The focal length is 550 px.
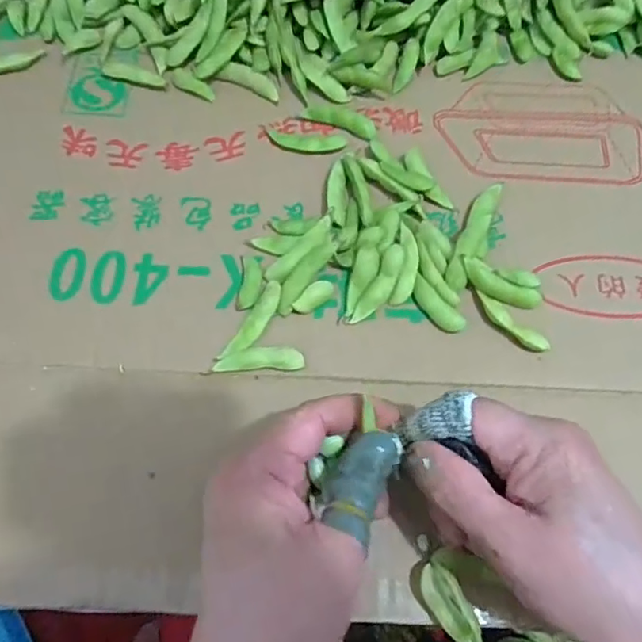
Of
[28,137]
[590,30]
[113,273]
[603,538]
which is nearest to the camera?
[603,538]

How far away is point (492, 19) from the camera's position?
404 mm

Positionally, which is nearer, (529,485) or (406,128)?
(529,485)

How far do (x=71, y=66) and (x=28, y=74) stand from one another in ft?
0.10

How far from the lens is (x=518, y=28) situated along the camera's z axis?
40.6cm

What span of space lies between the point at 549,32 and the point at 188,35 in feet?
0.85

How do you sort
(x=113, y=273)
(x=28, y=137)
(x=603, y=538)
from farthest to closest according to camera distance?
(x=28, y=137), (x=113, y=273), (x=603, y=538)

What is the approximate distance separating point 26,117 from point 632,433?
0.42 m

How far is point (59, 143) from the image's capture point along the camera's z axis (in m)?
0.36

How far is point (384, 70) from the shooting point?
386 mm

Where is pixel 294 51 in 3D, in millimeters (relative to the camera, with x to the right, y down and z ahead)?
(-19, -188, 386)

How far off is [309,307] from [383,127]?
0.15 metres

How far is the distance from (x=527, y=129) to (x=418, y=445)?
0.828 feet

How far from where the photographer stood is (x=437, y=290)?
317mm

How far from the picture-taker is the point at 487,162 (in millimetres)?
368

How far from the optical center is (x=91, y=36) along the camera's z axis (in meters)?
0.39

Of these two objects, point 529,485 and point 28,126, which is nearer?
point 529,485

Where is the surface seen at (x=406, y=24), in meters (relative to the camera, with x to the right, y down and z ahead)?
(0.059, -0.204, 0.382)

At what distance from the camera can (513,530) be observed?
0.20 m

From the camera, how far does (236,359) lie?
300 millimetres

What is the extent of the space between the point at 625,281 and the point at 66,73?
1.286 ft

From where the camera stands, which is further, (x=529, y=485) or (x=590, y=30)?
(x=590, y=30)

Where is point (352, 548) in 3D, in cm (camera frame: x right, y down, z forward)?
(1.2, 8.6, 20.8)
